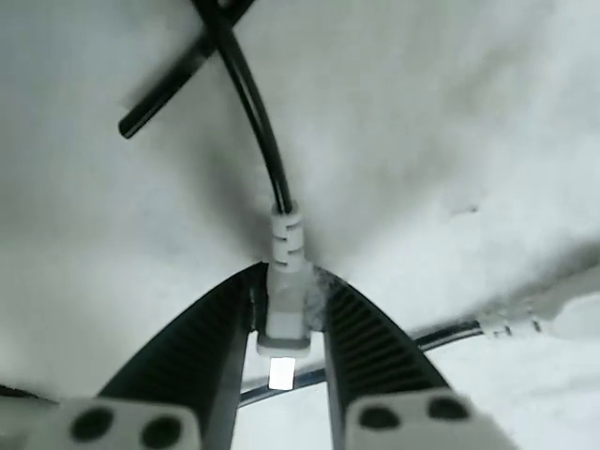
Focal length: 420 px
Input: How far into the scene is the point at (385, 416), counting from the camera (inches)?
Output: About 3.0 inches
Input: Tell me how far into the scene the point at (165, 51) sits, measured from the camera. (Unit: inches)
Output: About 3.7 inches
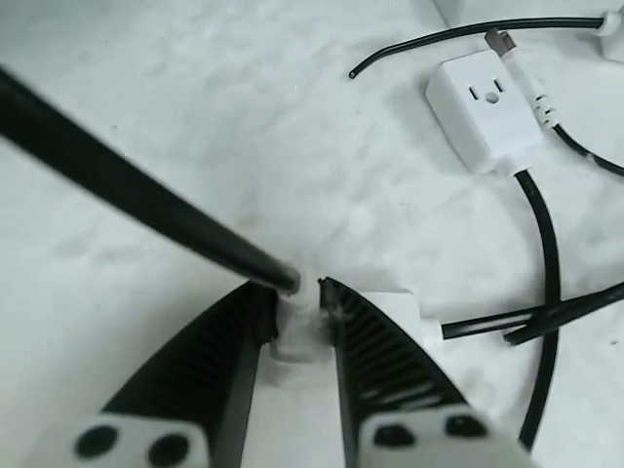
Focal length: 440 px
Input: How far into the scene is the point at (151, 257), counting from the camera (inches)?
Output: About 6.4 inches
Input: Tell me how far into the scene the point at (507, 331) sits, measured from the camera. (Unit: inches)
Output: About 6.3 inches
